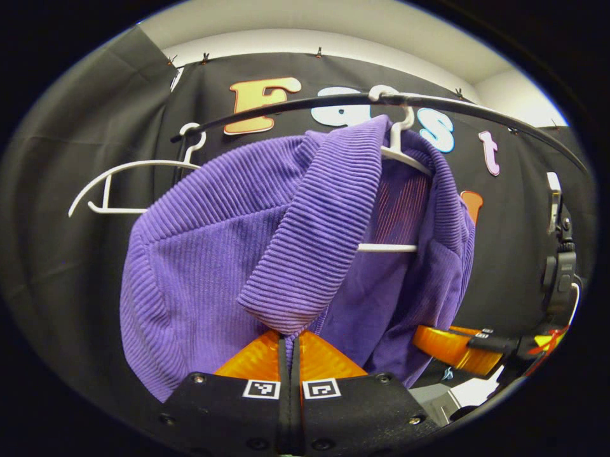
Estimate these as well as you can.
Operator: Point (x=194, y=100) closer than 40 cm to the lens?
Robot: nope
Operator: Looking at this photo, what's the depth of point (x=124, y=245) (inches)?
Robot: 18.3 in
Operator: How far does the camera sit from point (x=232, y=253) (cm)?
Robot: 11.4 cm
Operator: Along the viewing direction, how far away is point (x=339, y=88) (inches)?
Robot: 22.6 in
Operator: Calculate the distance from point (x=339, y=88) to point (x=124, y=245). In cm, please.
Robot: 97.8 cm
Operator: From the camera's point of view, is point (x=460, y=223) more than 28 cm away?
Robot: nope
